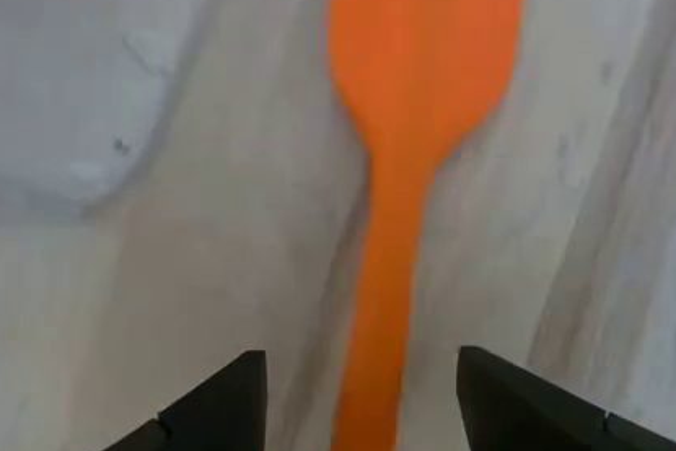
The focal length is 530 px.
(1) How far is the orange spatula at pixel [399, 220] in front of your fingers, counting only the gripper's forward direction, in meters? Just the number.
Solution: 0.008
(2) Tell me the horizontal and vertical moves to align the end effector with the orange spatula at pixel [399, 220]. Use meters.
Solution: 0.008 right, 0.029 up
